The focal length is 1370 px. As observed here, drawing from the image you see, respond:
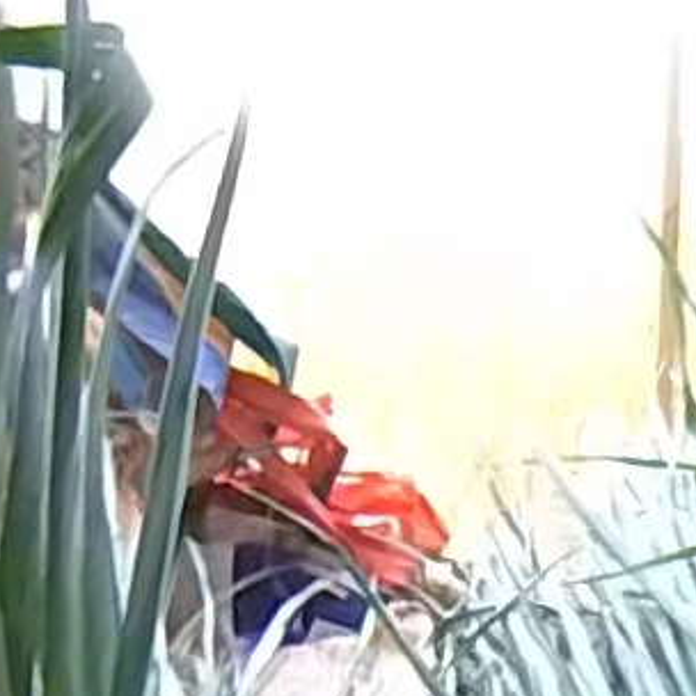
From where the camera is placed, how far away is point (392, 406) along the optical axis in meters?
1.004

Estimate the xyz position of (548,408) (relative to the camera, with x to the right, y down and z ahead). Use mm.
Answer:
(147, 45, 999)

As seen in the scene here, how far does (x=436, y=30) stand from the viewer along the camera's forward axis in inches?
38.41

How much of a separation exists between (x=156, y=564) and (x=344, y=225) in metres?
0.566

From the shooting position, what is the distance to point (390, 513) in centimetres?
99.9

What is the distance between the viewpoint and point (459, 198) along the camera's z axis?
3.246ft

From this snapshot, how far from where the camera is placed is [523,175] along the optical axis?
0.988m

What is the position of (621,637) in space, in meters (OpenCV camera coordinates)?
(0.135, 0.143, 0.665)

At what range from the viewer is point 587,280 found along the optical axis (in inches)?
38.97

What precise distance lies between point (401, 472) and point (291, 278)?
0.538ft

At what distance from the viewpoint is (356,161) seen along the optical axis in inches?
38.60

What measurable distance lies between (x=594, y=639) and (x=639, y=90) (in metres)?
0.459

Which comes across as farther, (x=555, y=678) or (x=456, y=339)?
(x=456, y=339)

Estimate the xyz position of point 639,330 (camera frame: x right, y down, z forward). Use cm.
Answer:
(21.3, -1.3, 98.7)

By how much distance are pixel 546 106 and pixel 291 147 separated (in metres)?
0.185

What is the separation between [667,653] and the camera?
0.645m

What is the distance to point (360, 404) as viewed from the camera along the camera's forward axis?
100.2 cm

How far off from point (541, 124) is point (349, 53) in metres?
0.146

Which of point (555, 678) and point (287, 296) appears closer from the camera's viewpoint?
point (555, 678)

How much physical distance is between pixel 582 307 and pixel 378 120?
7.88 inches

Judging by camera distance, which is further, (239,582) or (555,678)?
(239,582)
